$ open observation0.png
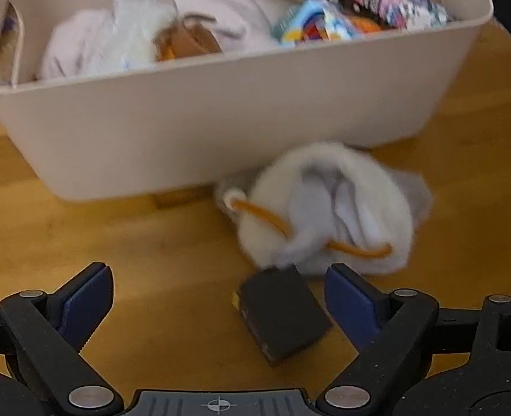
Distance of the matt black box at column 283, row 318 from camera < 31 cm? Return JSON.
{"estimate": true}
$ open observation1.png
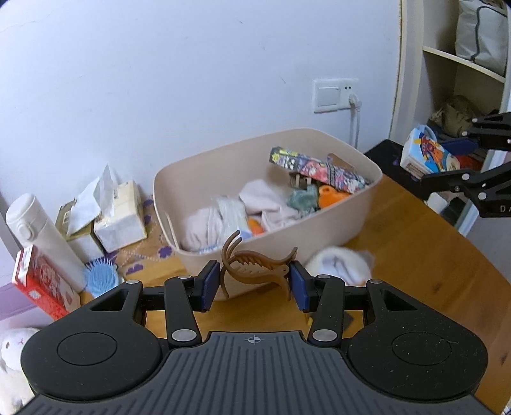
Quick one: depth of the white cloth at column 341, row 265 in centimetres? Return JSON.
{"estimate_cm": 28.0}
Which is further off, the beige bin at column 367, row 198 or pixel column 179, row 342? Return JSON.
{"estimate": "beige bin at column 367, row 198"}
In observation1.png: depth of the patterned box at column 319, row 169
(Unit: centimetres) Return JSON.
{"estimate_cm": 32.8}
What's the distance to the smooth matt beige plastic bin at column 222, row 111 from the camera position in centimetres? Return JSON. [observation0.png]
{"estimate_cm": 19.4}
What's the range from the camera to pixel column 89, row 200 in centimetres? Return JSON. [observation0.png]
{"estimate_cm": 25.1}
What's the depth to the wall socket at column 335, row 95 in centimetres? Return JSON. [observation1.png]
{"estimate_cm": 56.0}
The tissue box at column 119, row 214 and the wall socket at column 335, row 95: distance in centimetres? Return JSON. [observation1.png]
{"estimate_cm": 57.7}
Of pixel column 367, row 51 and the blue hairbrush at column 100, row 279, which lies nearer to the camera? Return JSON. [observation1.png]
{"estimate": "blue hairbrush at column 100, row 279"}
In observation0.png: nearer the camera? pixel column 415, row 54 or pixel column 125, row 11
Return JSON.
{"estimate": "pixel column 415, row 54"}
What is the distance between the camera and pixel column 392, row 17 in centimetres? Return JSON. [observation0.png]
{"estimate_cm": 23.3}
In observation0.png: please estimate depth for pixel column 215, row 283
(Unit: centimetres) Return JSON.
{"estimate_cm": 24.3}
